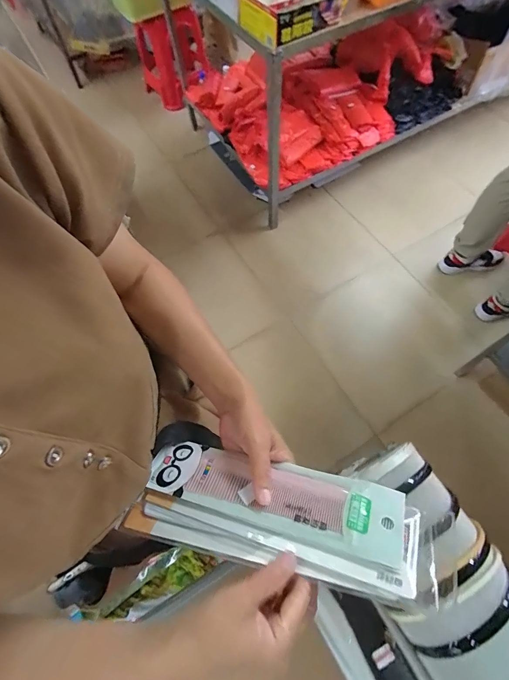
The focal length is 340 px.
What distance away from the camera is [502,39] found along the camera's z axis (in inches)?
64.38

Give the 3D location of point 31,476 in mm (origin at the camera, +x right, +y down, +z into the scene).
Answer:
(-137, 84, 210)

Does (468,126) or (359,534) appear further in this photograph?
(468,126)

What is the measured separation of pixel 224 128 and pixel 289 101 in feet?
1.263

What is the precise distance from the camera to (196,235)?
1770 mm

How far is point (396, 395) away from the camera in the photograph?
4.452ft

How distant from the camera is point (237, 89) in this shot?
1.842m

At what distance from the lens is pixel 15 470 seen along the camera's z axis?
20.2 cm

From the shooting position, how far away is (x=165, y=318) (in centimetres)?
38.7

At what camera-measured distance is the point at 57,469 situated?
227 millimetres

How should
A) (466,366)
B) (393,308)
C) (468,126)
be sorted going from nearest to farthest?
1. (466,366)
2. (393,308)
3. (468,126)

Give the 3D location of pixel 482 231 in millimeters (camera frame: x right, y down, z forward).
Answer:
(889, -421, 1338)

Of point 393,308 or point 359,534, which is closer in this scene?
point 359,534

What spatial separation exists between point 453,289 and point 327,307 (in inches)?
22.45

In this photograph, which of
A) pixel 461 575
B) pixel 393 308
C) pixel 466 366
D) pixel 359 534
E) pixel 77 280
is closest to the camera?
pixel 77 280

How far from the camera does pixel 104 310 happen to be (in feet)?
0.756

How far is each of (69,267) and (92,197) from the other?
0.201 feet

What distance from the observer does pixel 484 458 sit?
1.263 metres

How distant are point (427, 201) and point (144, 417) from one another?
1.941 m

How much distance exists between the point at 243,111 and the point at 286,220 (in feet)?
1.728

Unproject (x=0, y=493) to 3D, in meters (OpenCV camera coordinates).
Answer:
(-0.145, 0.087, 0.195)

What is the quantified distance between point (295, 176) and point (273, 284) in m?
0.518
